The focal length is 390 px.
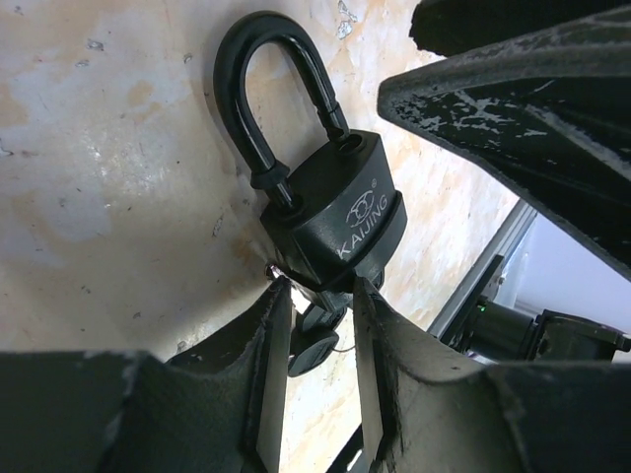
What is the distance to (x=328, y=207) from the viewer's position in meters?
0.125

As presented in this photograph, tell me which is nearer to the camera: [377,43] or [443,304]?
[377,43]

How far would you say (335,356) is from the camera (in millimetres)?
220

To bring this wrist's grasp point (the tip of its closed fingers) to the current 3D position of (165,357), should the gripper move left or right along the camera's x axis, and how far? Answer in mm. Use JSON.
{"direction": "left", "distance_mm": 51}

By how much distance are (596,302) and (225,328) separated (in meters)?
0.784

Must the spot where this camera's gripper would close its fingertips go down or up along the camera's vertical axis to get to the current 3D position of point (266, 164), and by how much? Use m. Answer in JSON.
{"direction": "up", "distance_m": 0.041}

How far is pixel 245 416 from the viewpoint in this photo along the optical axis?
0.209 ft

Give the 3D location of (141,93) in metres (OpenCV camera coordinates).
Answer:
(-0.043, -0.035, 0.092)

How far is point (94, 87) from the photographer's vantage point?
8.4 cm

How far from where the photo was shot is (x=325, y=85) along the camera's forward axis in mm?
129

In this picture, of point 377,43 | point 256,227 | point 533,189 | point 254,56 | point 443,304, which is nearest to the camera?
point 533,189

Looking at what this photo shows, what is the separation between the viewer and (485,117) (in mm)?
79

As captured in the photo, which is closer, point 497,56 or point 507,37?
point 497,56

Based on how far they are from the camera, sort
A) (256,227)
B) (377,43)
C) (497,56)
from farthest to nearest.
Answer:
(377,43) > (256,227) > (497,56)

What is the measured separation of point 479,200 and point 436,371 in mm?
323

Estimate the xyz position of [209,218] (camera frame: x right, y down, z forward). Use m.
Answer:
(-0.034, -0.006, 0.119)

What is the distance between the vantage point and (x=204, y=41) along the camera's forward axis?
0.329ft

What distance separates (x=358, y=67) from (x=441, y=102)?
3.30 inches

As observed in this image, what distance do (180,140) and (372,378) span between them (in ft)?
0.255

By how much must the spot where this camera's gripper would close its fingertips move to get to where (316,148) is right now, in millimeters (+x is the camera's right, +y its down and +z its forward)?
(-2, -54, 0)

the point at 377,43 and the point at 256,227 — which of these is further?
the point at 377,43

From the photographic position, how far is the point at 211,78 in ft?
0.345

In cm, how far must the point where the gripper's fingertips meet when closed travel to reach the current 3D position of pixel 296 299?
2.1

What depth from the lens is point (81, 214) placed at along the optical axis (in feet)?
0.295

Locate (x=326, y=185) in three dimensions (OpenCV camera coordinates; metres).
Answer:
(0.002, -0.017, 0.131)

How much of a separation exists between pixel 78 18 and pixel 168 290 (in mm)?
72
